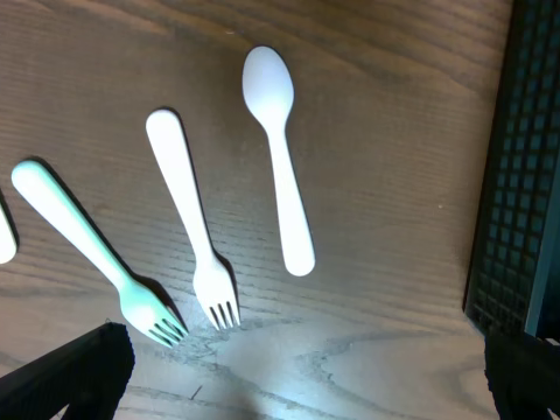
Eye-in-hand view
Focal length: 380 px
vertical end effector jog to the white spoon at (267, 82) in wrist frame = 3.8 cm up
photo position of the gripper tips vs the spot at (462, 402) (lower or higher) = Higher
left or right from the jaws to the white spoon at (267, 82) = Left
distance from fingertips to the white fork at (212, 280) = 18.7 cm
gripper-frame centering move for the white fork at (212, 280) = 6.4 cm left, 9.1 cm down
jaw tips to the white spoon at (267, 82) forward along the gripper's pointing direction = 19.6 cm
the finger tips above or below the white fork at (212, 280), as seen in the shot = Below
